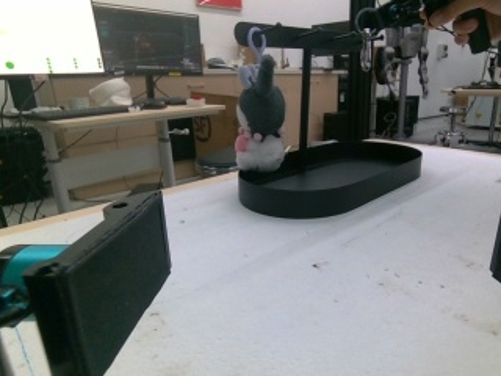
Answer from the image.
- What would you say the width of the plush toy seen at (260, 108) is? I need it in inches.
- ~2.1 in
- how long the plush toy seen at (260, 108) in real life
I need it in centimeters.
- ~11.6 cm
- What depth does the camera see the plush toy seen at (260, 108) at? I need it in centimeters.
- ~36.6 cm
